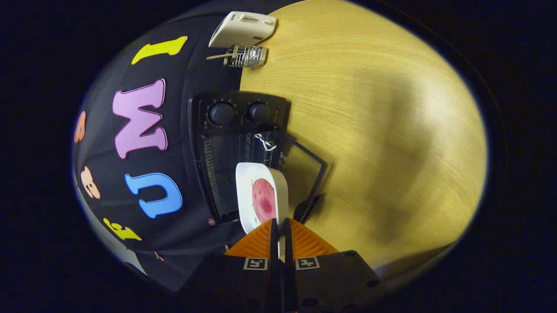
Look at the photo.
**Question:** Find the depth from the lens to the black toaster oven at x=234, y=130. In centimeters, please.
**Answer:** 21 cm

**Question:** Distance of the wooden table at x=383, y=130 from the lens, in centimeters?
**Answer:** 15 cm

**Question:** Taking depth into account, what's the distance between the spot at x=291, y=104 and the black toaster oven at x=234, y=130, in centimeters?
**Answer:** 13 cm

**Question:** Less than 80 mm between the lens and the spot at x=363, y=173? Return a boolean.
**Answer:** false

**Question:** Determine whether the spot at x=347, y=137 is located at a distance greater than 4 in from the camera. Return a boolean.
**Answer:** true

